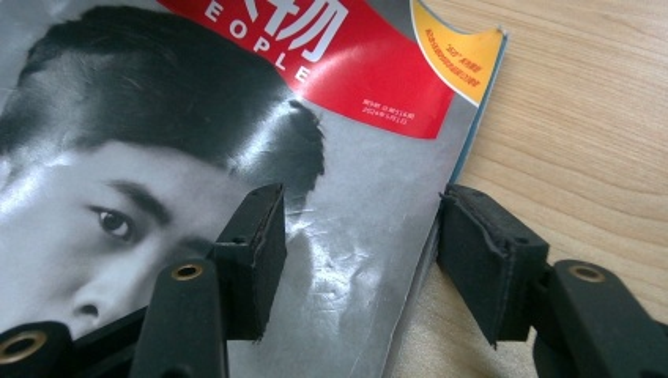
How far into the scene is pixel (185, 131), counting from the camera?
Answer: Around 0.124 m.
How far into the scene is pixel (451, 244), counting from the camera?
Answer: Around 0.088 m.
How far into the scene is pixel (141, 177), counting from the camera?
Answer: Around 0.113 m.
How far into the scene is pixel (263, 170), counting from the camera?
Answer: Around 0.113 m.
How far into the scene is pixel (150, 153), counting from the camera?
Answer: Around 0.119 m.
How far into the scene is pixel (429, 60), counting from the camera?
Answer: Around 0.137 m.
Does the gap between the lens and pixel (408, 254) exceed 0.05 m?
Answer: Yes.
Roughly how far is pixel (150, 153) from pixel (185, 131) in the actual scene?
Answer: Around 0.014 m.
